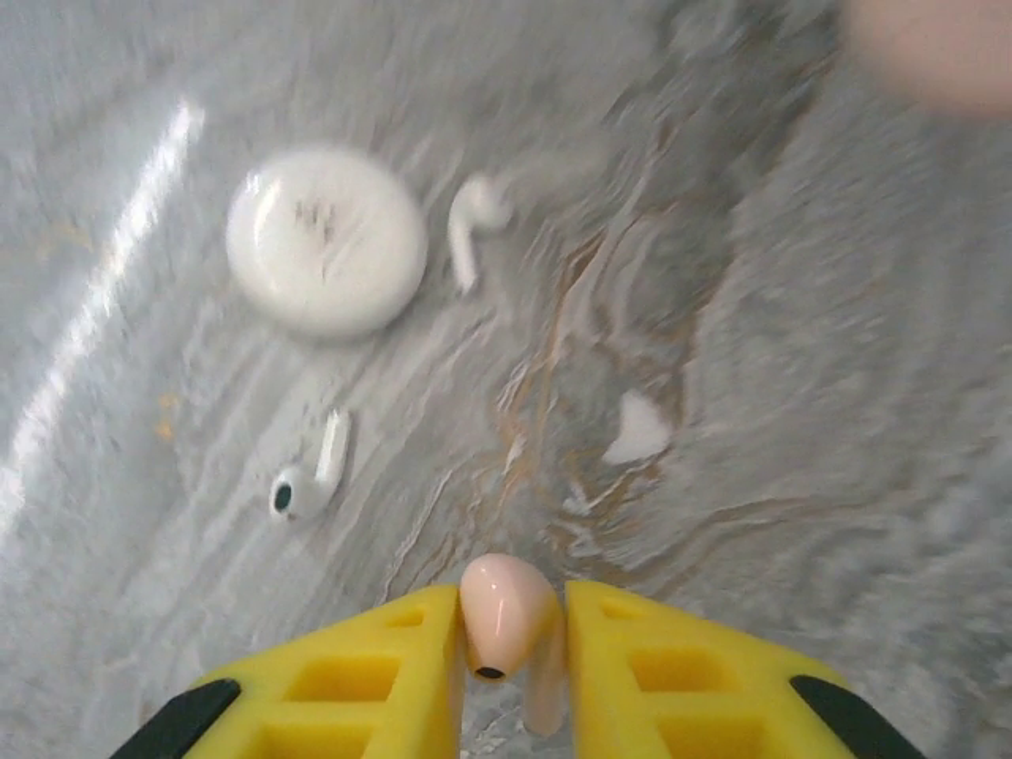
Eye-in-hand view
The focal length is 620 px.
(1) How wide is the white disc located at (324, 237) from the gripper's point of view?
Solution: roughly 5 cm
